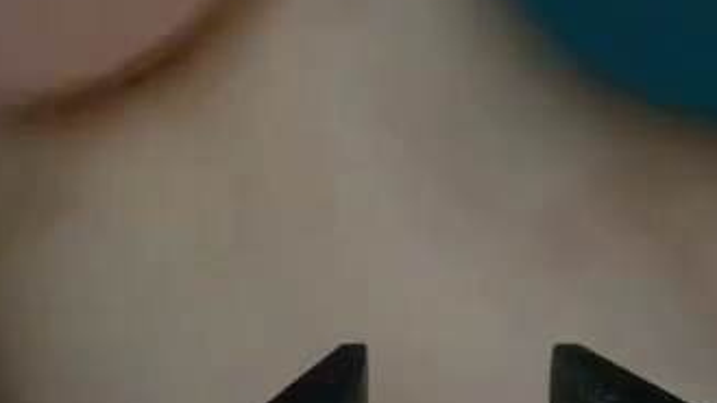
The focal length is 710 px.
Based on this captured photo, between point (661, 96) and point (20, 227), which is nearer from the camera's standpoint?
point (661, 96)

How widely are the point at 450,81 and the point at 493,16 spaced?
0.032 m

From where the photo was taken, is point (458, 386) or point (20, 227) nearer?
point (458, 386)

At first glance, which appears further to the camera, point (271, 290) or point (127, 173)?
point (127, 173)

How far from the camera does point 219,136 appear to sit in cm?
27.5

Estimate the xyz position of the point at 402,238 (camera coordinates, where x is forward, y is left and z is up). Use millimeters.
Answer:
(246, -16, -13)

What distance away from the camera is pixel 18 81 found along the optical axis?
30.4 cm

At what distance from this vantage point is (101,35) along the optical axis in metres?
0.304

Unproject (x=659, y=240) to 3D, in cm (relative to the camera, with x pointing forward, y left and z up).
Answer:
(22.8, -10.0, -1.3)

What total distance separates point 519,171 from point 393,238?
1.98 inches

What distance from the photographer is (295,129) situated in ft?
0.887

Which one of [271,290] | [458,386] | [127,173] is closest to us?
[458,386]

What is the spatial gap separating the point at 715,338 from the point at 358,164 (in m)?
0.134

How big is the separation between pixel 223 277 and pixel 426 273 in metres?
0.072

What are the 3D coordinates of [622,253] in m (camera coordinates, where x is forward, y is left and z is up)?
(0.229, -0.088, -0.017)

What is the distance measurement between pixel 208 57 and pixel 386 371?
0.145m

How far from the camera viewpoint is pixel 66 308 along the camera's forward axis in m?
0.261

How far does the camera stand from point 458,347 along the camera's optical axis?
0.228 metres

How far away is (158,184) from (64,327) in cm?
6.2

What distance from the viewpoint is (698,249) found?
0.224 meters

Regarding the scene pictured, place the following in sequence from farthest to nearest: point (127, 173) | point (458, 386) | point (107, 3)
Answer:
1. point (107, 3)
2. point (127, 173)
3. point (458, 386)

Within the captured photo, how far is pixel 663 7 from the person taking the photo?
0.253 meters

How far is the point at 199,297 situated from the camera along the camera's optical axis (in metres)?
0.253
